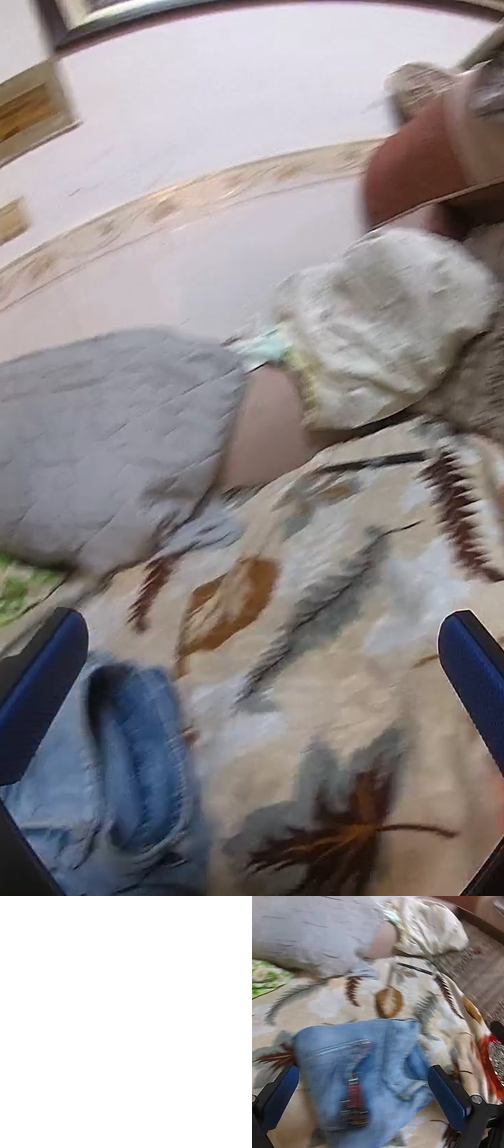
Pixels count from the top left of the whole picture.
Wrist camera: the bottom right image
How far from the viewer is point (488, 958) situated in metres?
0.499

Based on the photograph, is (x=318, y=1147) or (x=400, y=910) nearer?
(x=318, y=1147)

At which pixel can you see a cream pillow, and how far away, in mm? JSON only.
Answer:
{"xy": [426, 925], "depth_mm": 600}

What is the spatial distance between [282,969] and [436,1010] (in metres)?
0.490

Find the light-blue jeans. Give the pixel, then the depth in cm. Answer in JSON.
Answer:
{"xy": [337, 1050], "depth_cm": 21.5}

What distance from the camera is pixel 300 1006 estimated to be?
359 millimetres

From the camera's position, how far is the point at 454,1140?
0.211m

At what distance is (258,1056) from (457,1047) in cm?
46.4

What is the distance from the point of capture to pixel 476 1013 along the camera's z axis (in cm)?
43.9

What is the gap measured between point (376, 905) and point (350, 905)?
0.137 m

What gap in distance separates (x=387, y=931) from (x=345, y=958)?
0.975ft

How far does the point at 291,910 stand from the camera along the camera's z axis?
1.070 ft

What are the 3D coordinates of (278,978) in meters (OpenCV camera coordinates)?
(-0.296, -0.132, 0.386)

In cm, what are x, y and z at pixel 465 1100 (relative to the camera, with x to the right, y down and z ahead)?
(5.0, 4.3, 6.9)

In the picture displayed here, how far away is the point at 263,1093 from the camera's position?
0.209 feet

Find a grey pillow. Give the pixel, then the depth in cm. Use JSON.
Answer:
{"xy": [296, 922], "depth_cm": 33.8}

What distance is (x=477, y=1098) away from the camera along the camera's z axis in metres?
0.068

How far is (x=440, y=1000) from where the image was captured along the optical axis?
48.2cm

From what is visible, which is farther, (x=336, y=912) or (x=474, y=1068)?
(x=336, y=912)

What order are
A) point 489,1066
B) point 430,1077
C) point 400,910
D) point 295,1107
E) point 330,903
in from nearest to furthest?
point 430,1077, point 295,1107, point 489,1066, point 330,903, point 400,910
